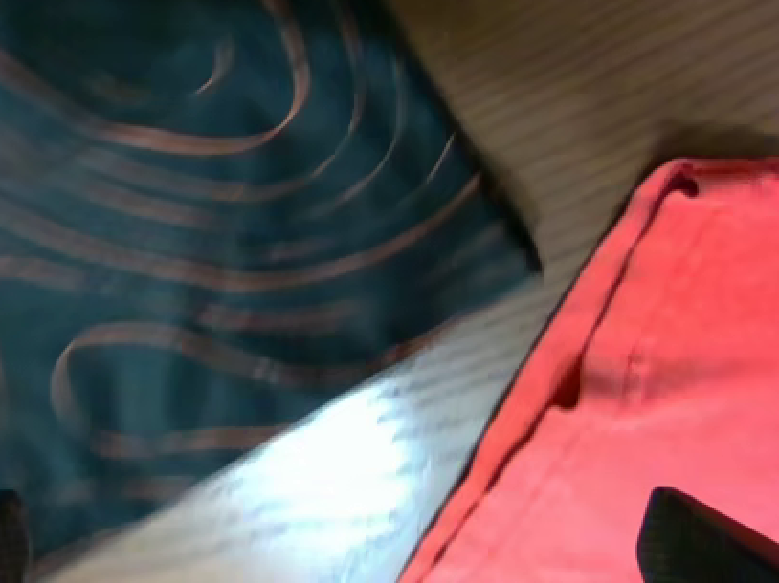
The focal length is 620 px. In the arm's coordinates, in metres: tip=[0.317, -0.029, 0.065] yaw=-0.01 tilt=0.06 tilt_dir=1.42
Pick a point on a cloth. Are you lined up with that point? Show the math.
Cloth: pixel (732, 375)
Where the gripper would land: (328, 332)
Error right in the picture ≈ 0.113 m
Error up in the picture ≈ -0.011 m
Picture right, in the arm's axes = (cos(yaw), sin(yaw)) = (cos(-0.01), sin(-0.01)) = (1.000, -0.010)
Picture up, in the arm's axes = (-sin(yaw), cos(yaw)) = (0.010, 1.000)
Move = error right · picture right + error up · picture up = 0.113 · (1.000, -0.010) + (-0.011) · (0.010, 1.000) = (0.113, -0.012) m
New position = tip + move = (0.317, -0.029) + (0.113, -0.012) = (0.430, -0.041) m
Distance to move = √(0.113² + (-0.012)²) = 0.114 m
Lined up (within 0.02 m)? 0.114 ≥ 0.02, so no
